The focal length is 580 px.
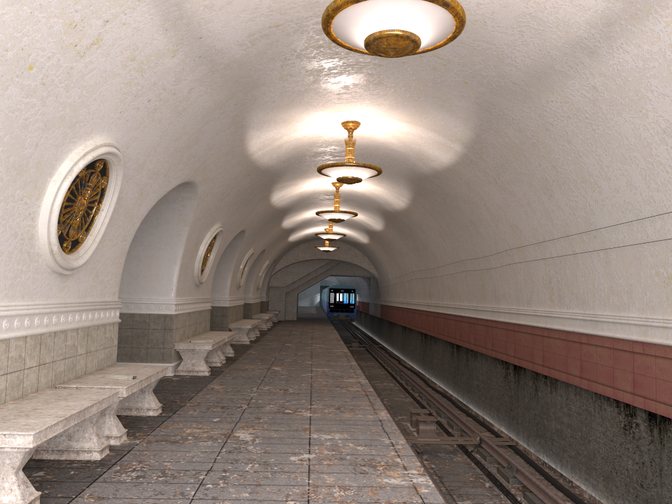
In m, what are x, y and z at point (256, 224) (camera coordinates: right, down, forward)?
(-2.01, -0.71, 14.82)

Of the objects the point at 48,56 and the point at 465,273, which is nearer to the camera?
the point at 48,56

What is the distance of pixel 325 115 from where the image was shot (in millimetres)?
8526

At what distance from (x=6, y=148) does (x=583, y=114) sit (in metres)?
4.96

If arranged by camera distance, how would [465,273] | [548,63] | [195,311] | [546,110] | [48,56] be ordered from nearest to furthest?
1. [48,56]
2. [548,63]
3. [546,110]
4. [195,311]
5. [465,273]

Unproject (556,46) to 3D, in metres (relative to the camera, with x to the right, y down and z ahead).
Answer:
(1.94, -1.80, 5.11)

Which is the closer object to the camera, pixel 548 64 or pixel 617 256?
pixel 548 64

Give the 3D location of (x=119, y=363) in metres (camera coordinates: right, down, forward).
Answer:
(-3.42, 1.77, 9.22)

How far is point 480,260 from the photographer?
11.3m

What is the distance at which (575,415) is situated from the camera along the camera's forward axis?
25.0 feet

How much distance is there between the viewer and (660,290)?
561 centimetres

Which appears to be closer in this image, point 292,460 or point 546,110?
point 292,460

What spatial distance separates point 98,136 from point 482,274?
8.21m

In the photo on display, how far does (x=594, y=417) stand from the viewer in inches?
279

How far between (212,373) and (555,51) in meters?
7.14

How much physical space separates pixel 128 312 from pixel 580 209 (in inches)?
268

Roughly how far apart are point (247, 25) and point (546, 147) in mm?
3626

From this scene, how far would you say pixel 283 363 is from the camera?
36.9 feet

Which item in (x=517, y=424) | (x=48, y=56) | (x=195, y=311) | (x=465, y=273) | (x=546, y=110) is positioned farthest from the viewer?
(x=465, y=273)

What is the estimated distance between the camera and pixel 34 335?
464 centimetres

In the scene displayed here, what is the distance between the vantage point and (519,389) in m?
9.67

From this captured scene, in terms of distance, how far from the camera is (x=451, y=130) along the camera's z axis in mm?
8138

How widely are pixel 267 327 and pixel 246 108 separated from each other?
1618cm
